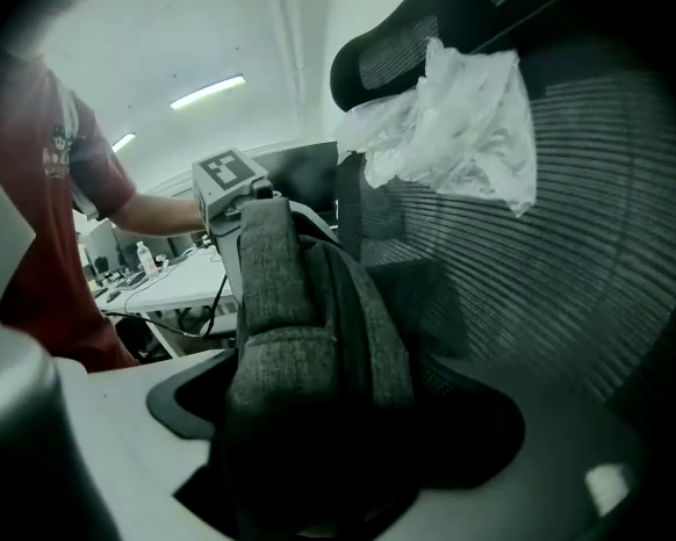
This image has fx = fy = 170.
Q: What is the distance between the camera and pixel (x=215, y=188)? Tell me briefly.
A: It's 0.16 metres away.
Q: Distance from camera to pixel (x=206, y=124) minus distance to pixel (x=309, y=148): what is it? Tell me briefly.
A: Roughly 1.47 metres farther from the camera.
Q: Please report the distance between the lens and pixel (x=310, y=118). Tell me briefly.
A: It's 2.99 metres away.
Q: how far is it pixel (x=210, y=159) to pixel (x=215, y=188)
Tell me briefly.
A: Estimated: 0.05 metres.
